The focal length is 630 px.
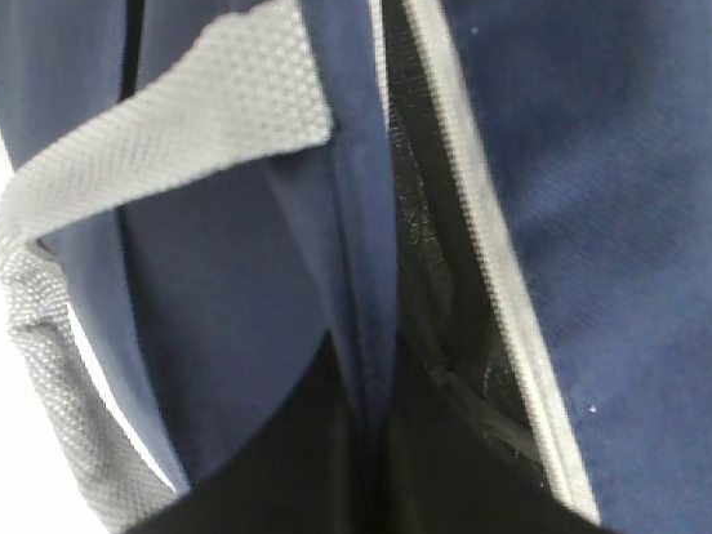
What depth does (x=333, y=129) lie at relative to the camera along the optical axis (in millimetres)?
92

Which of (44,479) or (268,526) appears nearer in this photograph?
(268,526)

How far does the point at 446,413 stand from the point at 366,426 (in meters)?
0.012

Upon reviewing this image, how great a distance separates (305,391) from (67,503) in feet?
0.848

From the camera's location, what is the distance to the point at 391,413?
89 mm

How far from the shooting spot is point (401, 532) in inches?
2.59

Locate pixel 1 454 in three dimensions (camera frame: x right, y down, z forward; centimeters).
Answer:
(-15.5, 8.2, 28.6)

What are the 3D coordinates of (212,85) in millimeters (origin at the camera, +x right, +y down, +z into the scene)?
(-22, -28, 96)

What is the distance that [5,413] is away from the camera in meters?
0.283

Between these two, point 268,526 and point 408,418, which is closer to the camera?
point 268,526

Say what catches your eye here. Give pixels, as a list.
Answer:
- lunch bag (613,137)

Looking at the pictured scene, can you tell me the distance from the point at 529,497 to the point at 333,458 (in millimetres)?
22

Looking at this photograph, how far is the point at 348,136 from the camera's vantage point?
9.3 cm

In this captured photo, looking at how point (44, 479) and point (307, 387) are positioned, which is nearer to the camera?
point (307, 387)

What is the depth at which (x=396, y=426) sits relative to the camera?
0.280ft

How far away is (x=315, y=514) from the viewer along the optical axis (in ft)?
0.208

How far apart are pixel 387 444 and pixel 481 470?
0.013m

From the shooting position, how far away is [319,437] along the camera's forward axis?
0.082m
